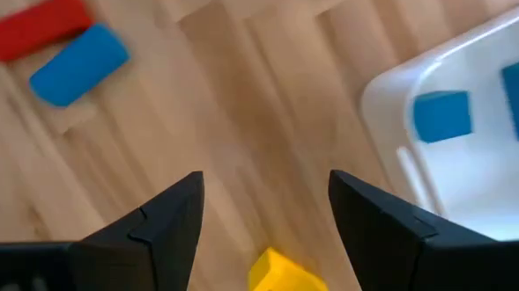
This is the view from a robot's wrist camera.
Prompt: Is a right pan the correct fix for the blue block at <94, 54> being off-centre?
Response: no

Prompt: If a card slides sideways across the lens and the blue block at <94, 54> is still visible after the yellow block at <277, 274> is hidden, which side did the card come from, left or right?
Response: right

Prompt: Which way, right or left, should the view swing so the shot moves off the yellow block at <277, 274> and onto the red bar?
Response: left

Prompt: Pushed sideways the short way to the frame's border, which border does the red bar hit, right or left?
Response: left

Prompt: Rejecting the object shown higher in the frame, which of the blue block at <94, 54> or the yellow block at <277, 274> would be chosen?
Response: the yellow block

